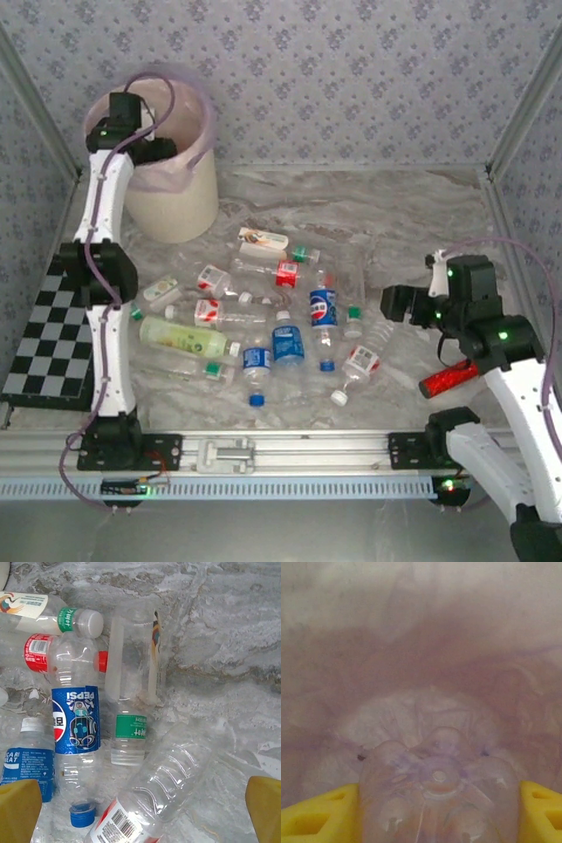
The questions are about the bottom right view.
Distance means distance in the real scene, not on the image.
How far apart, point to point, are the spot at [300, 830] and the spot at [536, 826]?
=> approx. 61 millimetres
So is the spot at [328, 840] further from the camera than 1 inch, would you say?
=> yes
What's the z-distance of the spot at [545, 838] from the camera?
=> approx. 55 millimetres
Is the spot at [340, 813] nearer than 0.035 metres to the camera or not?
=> no
